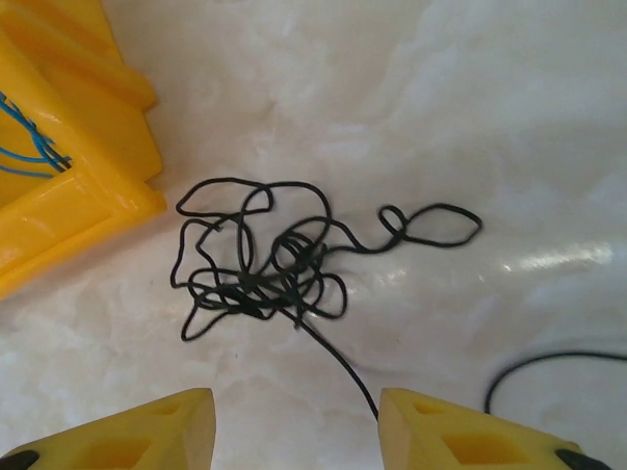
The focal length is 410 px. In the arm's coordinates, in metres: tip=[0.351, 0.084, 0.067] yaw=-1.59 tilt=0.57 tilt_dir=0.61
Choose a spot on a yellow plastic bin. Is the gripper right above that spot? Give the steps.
Yellow plastic bin: at (46, 52)
Going straight down, the gripper lands at: (352, 352)
Gap right in the image ≈ -0.074 m
Gap up in the image ≈ 0.093 m
Image right, in the arm's axes = (cos(yaw), sin(yaw)) = (cos(-1.59), sin(-1.59)) = (-0.019, -1.000)
Image up, in the arm's axes = (-sin(yaw), cos(yaw)) = (1.000, -0.019)
Move = gap right × image right + gap up × image up = -0.074 × (-0.019, -1.000) + 0.093 × (1.000, -0.019) = (0.094, 0.072) m
Target = tip + move = (0.351, 0.084) + (0.094, 0.072) = (0.445, 0.156) m
Length of the move = √(0.094² + 0.072²) = 0.118 m
Lined up (within 0.02 m)? 0.118 ≥ 0.02, so no
